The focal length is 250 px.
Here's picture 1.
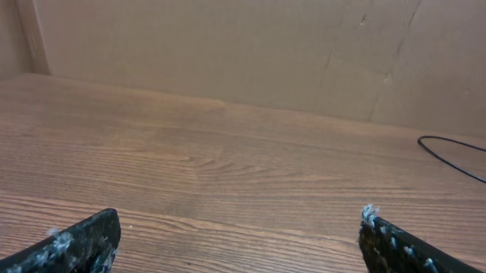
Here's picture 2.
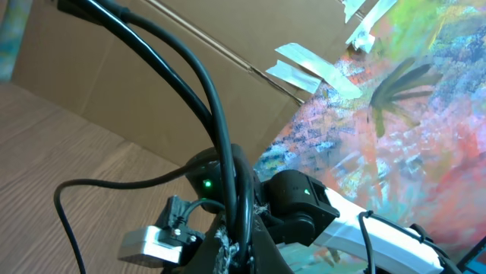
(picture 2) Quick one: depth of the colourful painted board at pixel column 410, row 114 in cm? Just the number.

87

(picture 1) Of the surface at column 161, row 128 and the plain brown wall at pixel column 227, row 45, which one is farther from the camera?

plain brown wall at pixel column 227, row 45

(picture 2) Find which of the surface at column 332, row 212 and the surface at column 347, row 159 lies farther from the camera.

surface at column 347, row 159

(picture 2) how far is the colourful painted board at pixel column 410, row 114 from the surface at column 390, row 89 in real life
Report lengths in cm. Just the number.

14

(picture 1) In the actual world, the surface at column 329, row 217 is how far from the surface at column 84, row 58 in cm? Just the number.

64

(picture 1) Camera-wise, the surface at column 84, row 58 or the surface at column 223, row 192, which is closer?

surface at column 223, row 192

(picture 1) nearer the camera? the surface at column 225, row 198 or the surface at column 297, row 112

surface at column 225, row 198

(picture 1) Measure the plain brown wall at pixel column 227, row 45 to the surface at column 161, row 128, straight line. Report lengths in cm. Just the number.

24

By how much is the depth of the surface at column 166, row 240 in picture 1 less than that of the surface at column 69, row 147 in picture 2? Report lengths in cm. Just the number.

41

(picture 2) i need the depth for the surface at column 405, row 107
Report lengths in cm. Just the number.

86

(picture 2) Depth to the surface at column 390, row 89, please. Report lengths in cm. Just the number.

83

